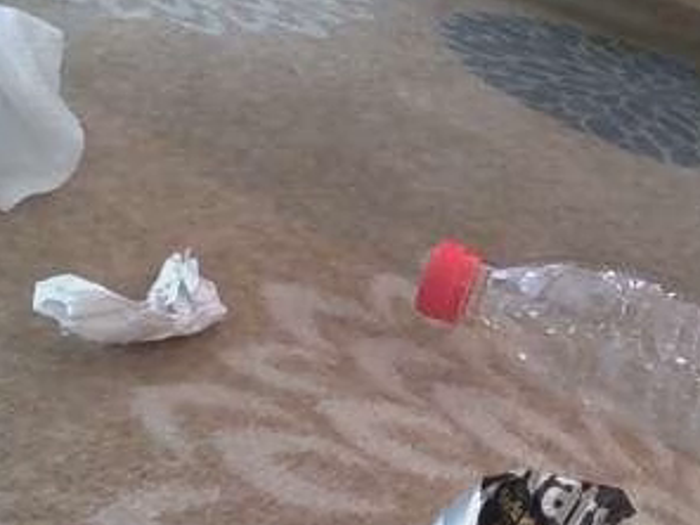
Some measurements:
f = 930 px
Depth of the spot at pixel x=431, y=20 from the viewer in inches? Return JSON. -> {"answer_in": 35.0}
Does the spot at pixel x=637, y=27 appear closer to the camera than the spot at pixel x=426, y=474 in this picture? Return JSON. -> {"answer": false}
Of the spot at pixel x=176, y=159 and the spot at pixel x=50, y=381, which lies nearer to the camera? Return JSON. -> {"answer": "spot at pixel x=50, y=381"}
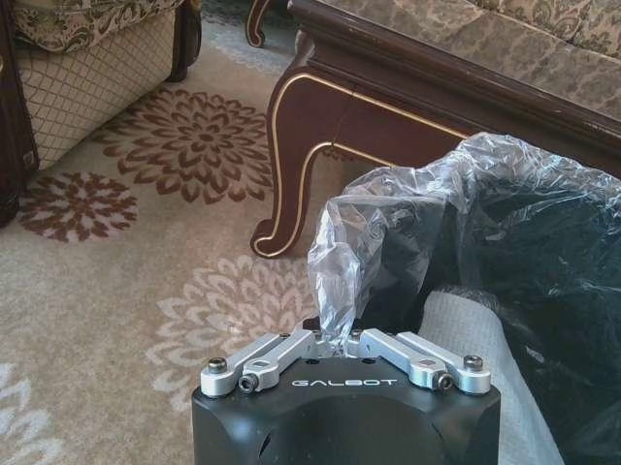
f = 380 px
Depth of the spot at pixel x=589, y=96 from the viewer in inches? Return JSON. -> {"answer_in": 19.5}
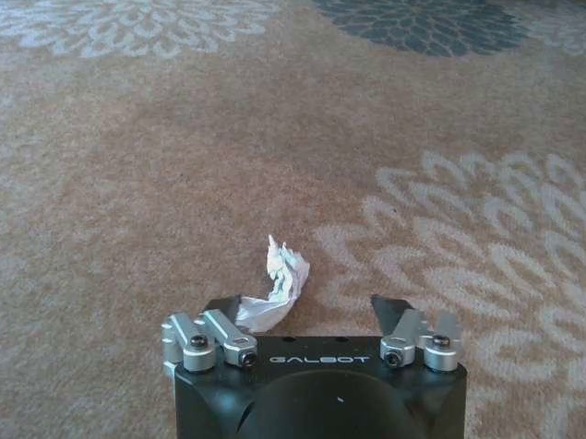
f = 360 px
Depth of the trash @ x=281, y=279 from the viewer in inches? Return JSON. -> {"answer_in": 9.9}
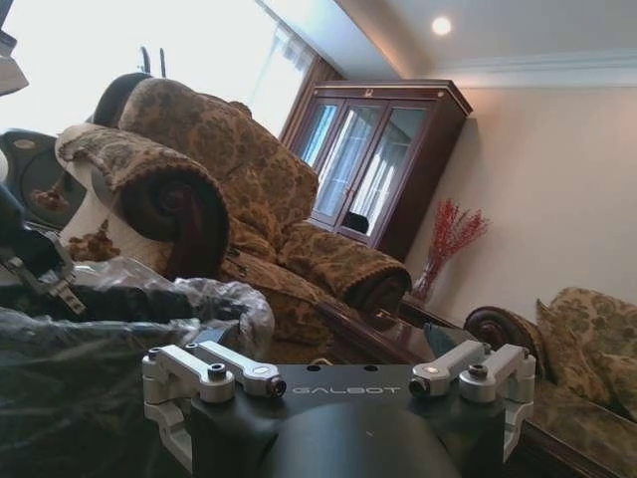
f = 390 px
Depth of the armchair @ x=199, y=189 from the viewer in inches? Return JSON. -> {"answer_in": 34.8}
